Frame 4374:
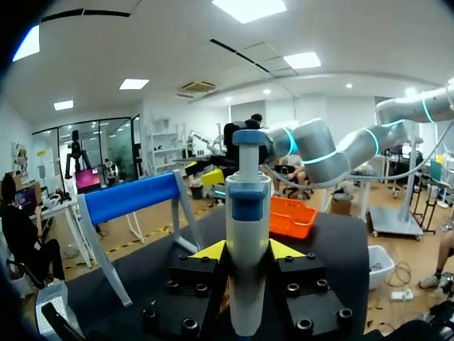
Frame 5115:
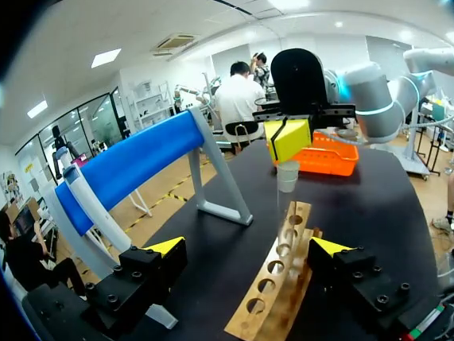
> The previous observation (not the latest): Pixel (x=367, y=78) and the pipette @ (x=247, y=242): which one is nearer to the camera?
the pipette @ (x=247, y=242)
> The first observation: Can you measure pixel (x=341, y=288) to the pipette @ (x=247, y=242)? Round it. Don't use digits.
forty centimetres
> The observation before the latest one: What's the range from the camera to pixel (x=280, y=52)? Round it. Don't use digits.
two hundred twenty-nine centimetres
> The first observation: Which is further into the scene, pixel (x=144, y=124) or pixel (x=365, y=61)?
pixel (x=144, y=124)
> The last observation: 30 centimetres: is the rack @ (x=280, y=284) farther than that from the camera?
no
